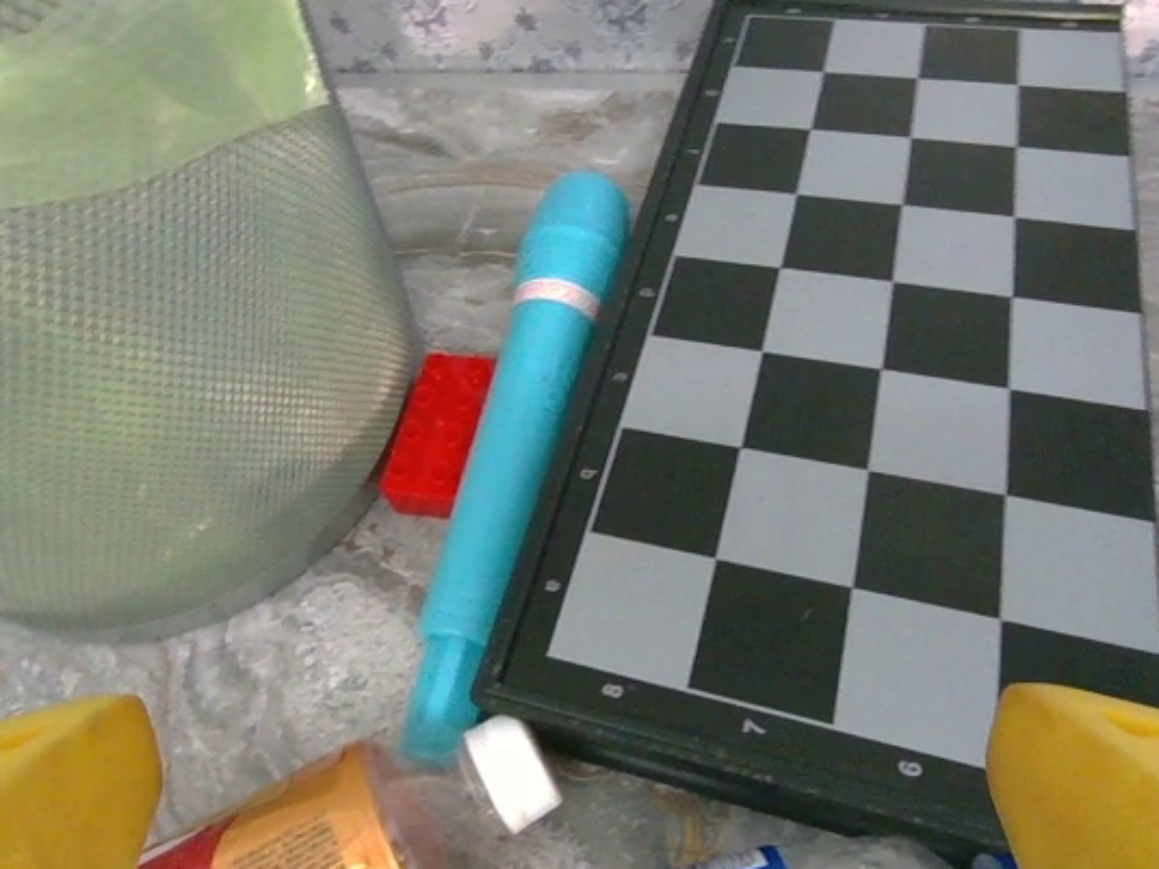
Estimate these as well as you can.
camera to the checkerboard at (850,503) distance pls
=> 25.7 centimetres
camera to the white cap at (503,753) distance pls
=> 23.1 centimetres
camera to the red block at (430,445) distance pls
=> 31.8 centimetres
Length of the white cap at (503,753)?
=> 3.0 centimetres
